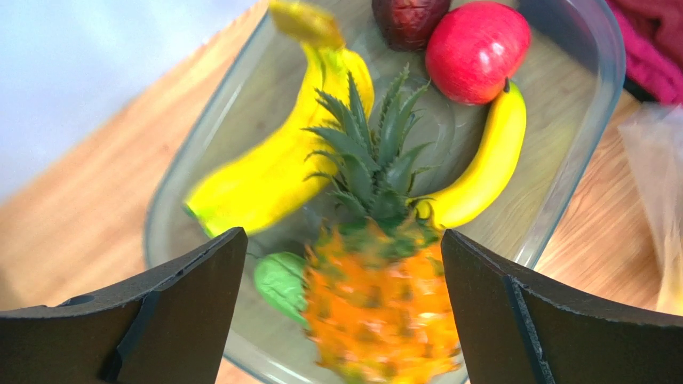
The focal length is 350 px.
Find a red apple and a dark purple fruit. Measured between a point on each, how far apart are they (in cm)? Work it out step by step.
Red apple: at (480, 41), depth ≈ 25.9 cm
Dark purple fruit: at (406, 17), depth ≈ 27.1 cm
Gap in the image plane ≈ 5.9 cm
Depth gap = 27.1 - 25.9 = 1.2 cm
Total distance = √(gap in the image plane² + depth gap²) = √(5.9² + 1.2²) = 6.0 cm
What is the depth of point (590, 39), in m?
0.292
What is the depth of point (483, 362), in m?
0.106
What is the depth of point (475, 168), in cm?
28.2
